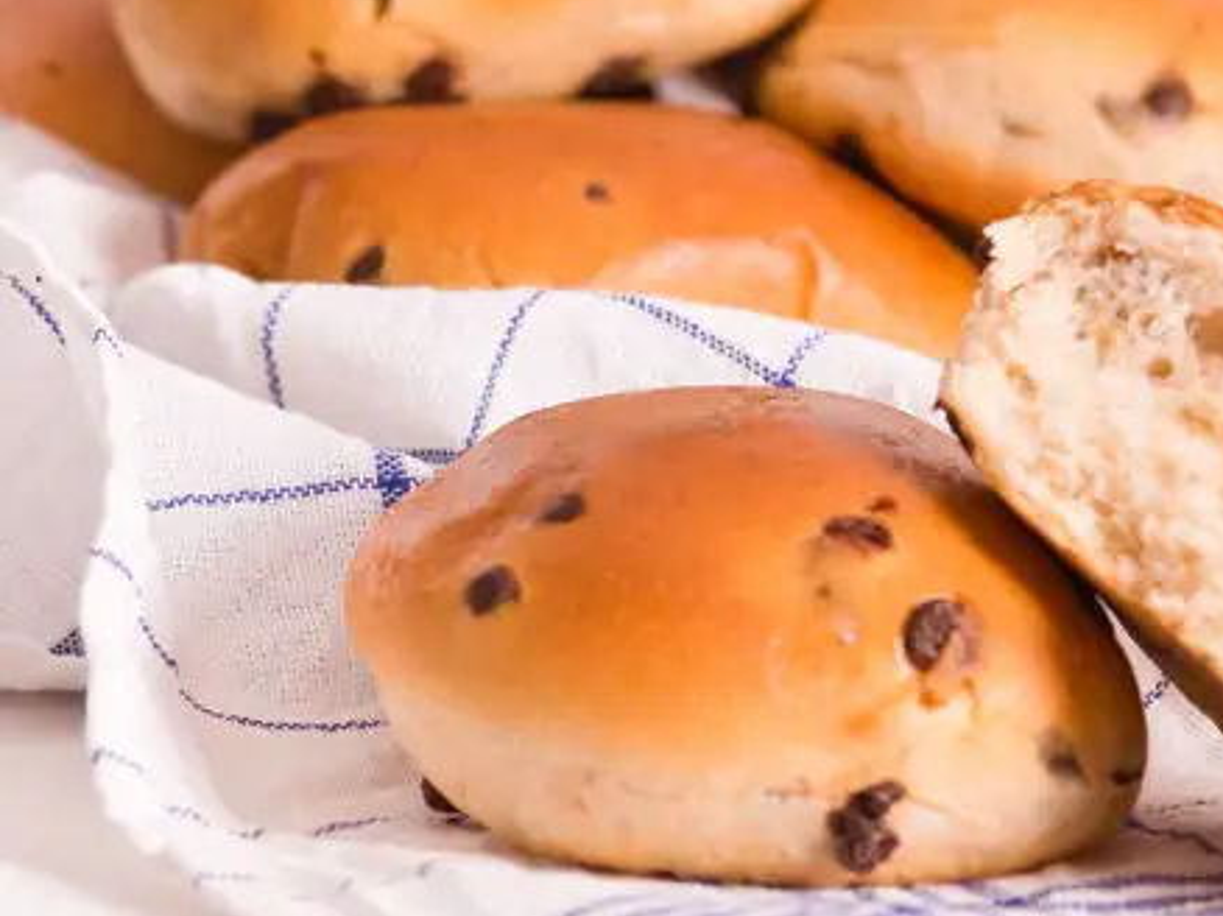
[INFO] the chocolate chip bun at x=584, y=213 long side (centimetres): 11
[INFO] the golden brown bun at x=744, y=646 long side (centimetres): 9
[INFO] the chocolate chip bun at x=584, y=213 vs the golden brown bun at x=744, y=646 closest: golden brown bun
